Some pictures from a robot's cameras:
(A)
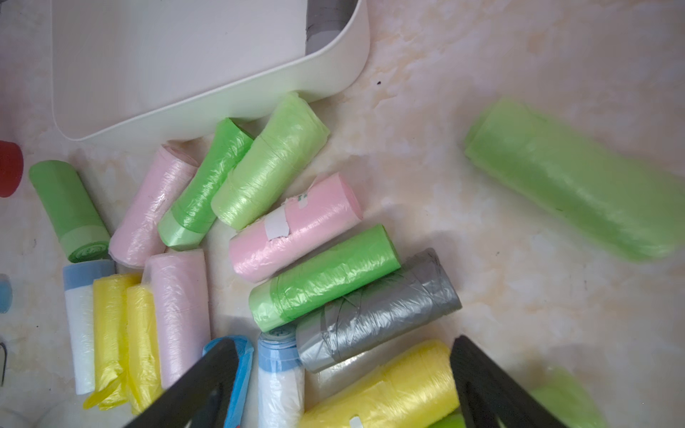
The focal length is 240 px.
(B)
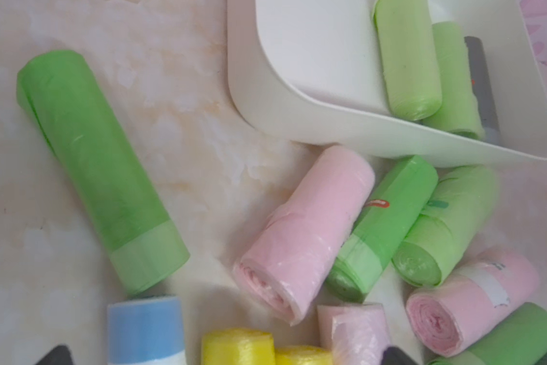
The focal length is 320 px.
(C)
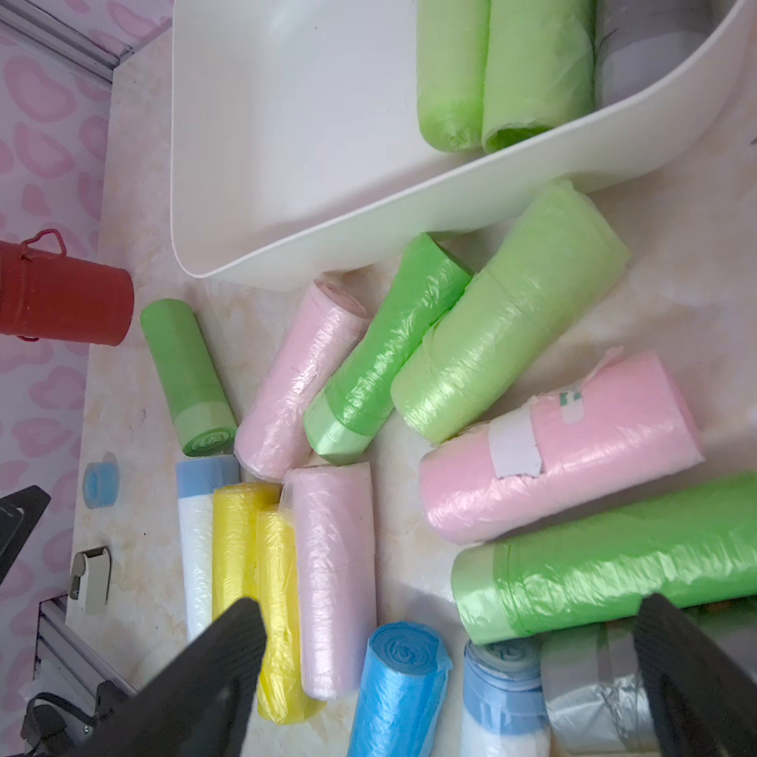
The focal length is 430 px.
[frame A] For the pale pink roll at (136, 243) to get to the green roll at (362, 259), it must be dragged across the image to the right.
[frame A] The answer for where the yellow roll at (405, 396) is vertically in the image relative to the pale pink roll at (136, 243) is down.
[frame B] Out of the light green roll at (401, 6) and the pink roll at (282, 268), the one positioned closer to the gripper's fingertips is the pink roll.
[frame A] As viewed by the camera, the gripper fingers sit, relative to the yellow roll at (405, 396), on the left.
